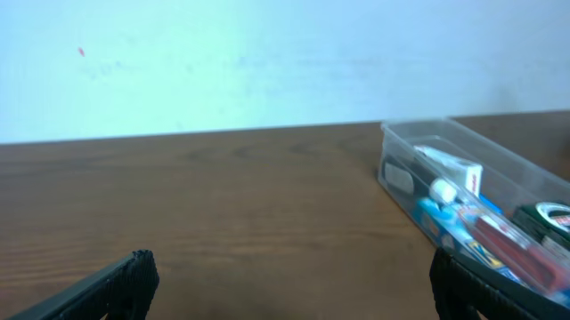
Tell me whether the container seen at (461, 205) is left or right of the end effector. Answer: right
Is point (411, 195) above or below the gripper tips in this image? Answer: Point (411, 195) appears above the gripper tips in the image.
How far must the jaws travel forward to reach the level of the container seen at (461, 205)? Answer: It's 0.227 m.
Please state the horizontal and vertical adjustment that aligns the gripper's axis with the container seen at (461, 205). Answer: It's 0.218 m right and 0.136 m down.
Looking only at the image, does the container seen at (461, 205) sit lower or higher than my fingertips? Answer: The container seen at (461, 205) is higher in the image.
